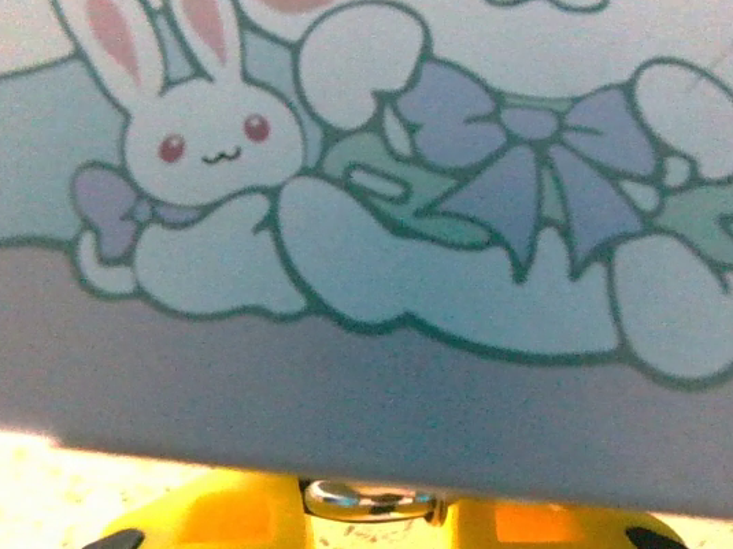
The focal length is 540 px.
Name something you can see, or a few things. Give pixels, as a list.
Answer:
- pale tin (387,212)
- padlock (373,499)

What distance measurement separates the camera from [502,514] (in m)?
0.069

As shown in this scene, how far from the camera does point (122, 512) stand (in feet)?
0.380

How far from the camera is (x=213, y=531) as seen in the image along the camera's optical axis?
0.208ft

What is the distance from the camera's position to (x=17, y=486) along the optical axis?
117 mm

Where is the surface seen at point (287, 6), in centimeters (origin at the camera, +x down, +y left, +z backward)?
(-2.6, 0.8, -5.2)

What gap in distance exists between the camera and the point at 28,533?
11.5cm

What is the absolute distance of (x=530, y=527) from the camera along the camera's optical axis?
0.210ft

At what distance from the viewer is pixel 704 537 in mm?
114

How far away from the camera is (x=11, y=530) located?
0.379 ft
